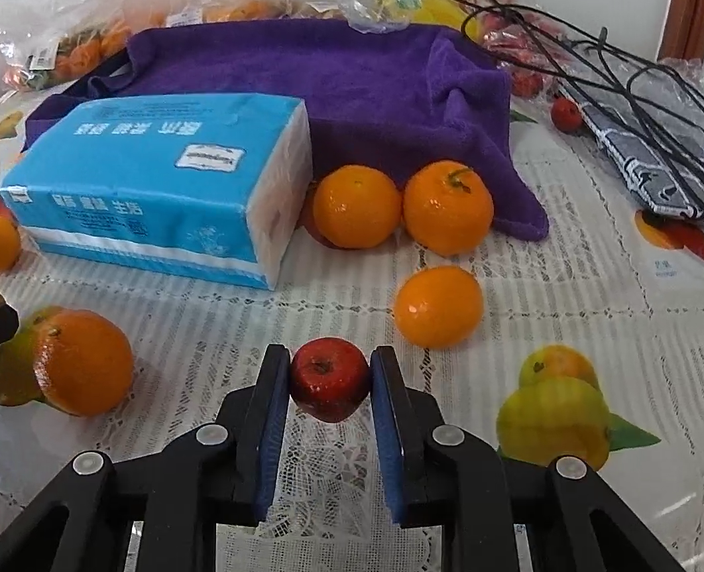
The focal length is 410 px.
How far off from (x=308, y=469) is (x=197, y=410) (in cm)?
5.0

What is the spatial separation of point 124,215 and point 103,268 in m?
0.056

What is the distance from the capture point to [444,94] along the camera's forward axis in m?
0.242

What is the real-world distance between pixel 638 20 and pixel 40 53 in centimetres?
79.6

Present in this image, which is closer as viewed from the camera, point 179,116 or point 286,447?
point 286,447

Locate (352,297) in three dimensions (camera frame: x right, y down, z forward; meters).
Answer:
(0.000, 0.005, 0.182)

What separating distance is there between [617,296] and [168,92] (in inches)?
14.57

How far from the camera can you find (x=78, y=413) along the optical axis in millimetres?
125

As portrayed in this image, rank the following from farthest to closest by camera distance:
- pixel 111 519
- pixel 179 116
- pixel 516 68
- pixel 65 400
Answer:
pixel 516 68 > pixel 179 116 > pixel 65 400 > pixel 111 519

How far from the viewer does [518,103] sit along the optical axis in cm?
30.0

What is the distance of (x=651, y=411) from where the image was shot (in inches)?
5.57

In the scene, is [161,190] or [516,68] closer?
[161,190]

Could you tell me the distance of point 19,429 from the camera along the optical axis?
12.8cm

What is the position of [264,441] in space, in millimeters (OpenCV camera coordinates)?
(-17, 31, 76)

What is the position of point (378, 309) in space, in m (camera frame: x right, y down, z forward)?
(0.012, 0.010, 0.179)

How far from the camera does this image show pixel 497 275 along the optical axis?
19.0 centimetres

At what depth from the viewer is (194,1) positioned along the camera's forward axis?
335 millimetres

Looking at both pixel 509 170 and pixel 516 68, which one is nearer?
pixel 509 170

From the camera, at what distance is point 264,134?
0.162 meters

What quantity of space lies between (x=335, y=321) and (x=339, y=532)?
3.44 inches

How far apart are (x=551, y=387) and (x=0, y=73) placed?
2.564 feet

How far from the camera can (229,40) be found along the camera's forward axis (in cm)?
34.8

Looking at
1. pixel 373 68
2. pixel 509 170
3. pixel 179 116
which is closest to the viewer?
pixel 179 116
